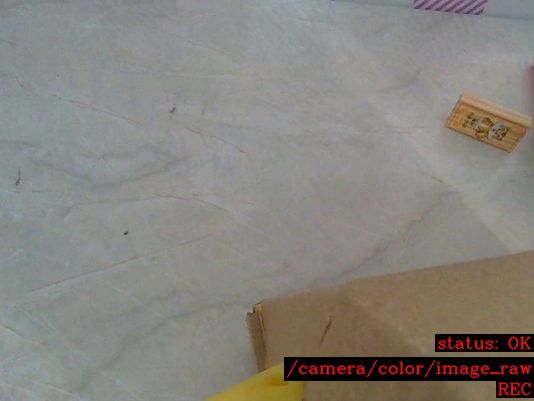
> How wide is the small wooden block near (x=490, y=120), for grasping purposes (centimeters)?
I'd estimate 3.1 cm.
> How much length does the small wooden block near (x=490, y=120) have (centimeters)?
It comes to about 6.1 cm.
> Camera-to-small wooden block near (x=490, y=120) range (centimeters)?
Maybe 31.5 cm.
